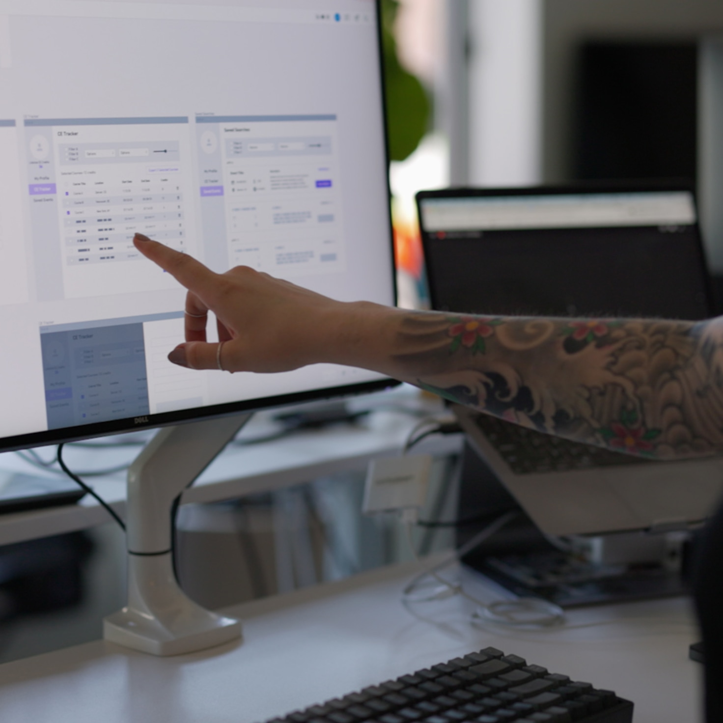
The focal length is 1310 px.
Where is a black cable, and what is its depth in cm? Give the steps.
Position in the image: (87, 488)
Endpoints: (58, 445), (125, 531)
Size in the image = sqrt((125 - 58)^2 + (531 - 445)^2) = 109 px
Actual size ≈ 9.9 cm
Depth = focal length * actual size / size in the image = 1310 * 9.9 / 109 = 119.0 cm
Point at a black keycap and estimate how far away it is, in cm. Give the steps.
Position in the image: (534, 687)
Endpoints: (510, 690), (554, 684)
Size in the image = sqrt((554 - 510)^2 + (690 - 684)^2) = 44 px
Actual size ≈ 3.4 cm
Depth = focal length * actual size / size in the image = 1310 * 3.4 / 44 = 101.2 cm
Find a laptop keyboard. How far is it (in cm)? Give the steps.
Position in the image: (546, 449)
Endpoints: (476, 424), (650, 463)
Size in the image = sqrt((650 - 476)^2 + (463 - 424)^2) = 178 px
Actual size ≈ 17.6 cm
Depth = focal length * actual size / size in the image = 1310 * 17.6 / 178 = 129.5 cm
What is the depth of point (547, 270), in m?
1.36
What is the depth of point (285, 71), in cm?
118.8
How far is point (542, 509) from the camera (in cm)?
124.1
